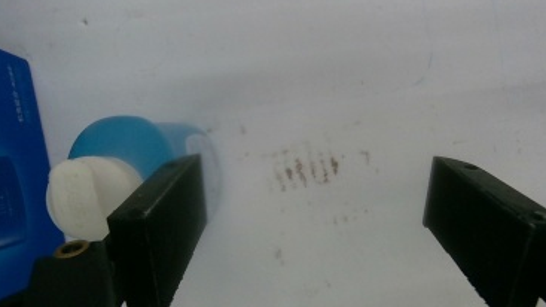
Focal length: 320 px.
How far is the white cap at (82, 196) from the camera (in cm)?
11.3
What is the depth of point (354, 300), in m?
0.326
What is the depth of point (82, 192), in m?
0.112
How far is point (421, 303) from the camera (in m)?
0.332
